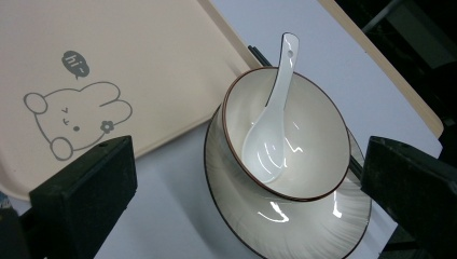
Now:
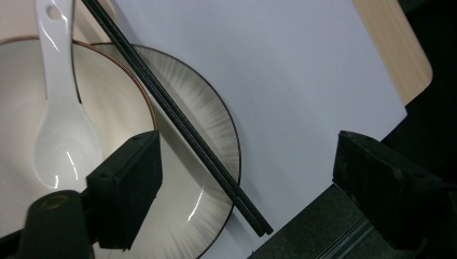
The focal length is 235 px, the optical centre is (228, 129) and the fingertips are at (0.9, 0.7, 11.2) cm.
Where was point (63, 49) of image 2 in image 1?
[288, 76]
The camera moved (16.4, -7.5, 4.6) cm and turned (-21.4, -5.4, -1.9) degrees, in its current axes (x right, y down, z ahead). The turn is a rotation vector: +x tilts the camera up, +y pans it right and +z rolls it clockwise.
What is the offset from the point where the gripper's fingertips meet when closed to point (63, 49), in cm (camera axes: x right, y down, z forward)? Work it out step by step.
In image 1: (288, 76)
Lens distortion: small
With the camera's turn undone = (288, 76) rotated by (21.4, 5.4, 1.9) degrees = (330, -31)
Disparity in x = 330 - 63 = 267 px
Pixels from centre = 330 - 228 = 102 px
Depth = (focal length * move right - pixels from centre * move ahead) / disparity = (235 * 16.4 - 102 * 4.6) / 267 = (3854 - 469.2) / 267 = 3384.8 / 267 = 12.7 cm
Right of the camera = (x - centre x) * depth / focal length = (63 - 228) * 12.7 / 235 = -8.9 cm
Down from the camera = (y - centre y) * depth / focal length = (49 - 129) * 12.7 / 235 = -4.3 cm
Offset = (right, down, depth) - fingertips = (-8.9, -4.3, 12.7) - (0.9, 0.7, 11.2) = (-9.8, -5.0, 1.5) cm
If I closed now, would that point be between the fingertips? no
